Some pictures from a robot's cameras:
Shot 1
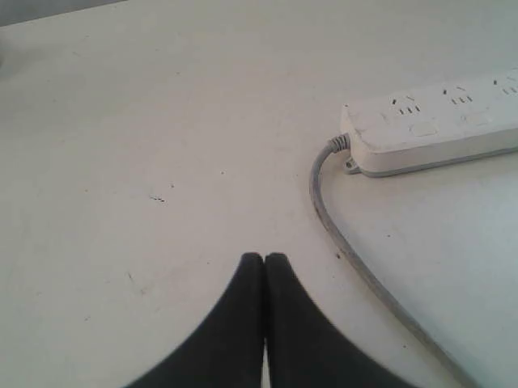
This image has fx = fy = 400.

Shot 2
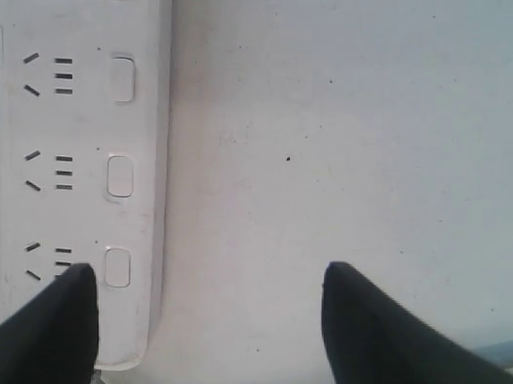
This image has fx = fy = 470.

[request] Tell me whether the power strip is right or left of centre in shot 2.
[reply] left
